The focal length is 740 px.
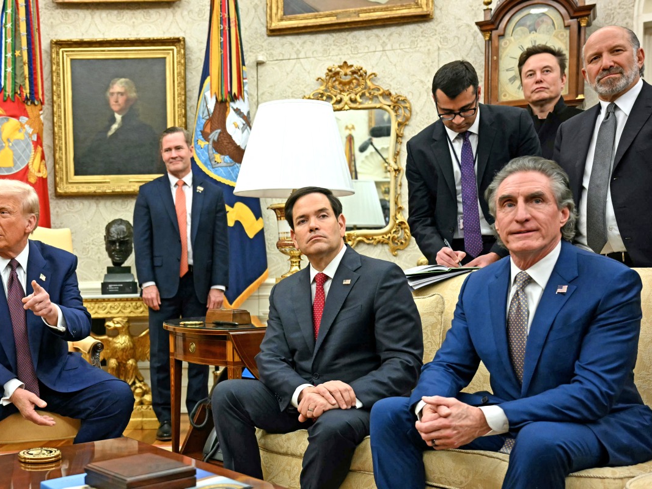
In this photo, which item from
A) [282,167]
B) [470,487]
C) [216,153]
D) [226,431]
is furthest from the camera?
[216,153]

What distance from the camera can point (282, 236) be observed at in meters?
4.04

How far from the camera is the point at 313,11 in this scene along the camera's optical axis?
569cm

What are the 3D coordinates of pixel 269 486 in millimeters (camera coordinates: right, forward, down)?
(-160, 2111, 689)

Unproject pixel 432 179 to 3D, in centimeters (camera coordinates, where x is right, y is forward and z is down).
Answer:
(52, 361, -32)

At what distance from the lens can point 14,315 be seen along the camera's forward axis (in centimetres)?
322

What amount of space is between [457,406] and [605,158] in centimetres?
148

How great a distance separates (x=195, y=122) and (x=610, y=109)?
3208 mm

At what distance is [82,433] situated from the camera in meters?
3.20

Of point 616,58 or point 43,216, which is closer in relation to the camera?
point 616,58

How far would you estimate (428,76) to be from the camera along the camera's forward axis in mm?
5499

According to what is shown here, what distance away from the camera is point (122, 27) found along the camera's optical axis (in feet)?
19.3

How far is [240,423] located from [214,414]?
0.14m

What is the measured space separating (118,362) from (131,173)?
149 cm

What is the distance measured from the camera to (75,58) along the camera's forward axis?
582cm

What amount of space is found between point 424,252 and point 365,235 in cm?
198

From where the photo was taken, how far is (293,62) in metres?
5.76

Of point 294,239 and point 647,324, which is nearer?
point 647,324

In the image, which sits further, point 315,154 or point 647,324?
point 315,154

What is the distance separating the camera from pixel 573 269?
2.32 meters

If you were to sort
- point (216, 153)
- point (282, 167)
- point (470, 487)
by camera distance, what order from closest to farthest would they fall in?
point (470, 487) < point (282, 167) < point (216, 153)

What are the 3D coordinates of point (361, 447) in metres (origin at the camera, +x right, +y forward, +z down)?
(0.13, 2.63, 0.72)

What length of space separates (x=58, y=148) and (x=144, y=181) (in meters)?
0.72
